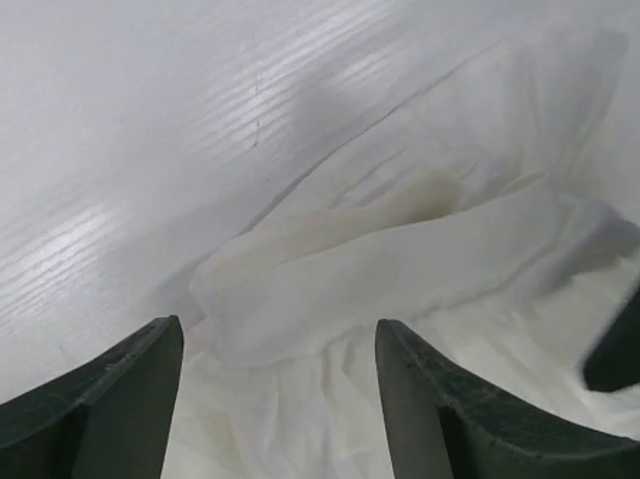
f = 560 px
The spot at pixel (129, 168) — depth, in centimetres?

It's 23.4 cm away.

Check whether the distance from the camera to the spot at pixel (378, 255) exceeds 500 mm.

No.

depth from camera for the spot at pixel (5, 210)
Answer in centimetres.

Estimated at 22.0 cm.

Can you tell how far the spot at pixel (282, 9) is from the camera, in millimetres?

Depth: 251 mm.

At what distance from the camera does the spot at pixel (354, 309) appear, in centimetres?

Estimated at 25.9 cm.

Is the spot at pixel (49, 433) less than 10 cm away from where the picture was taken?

Yes.

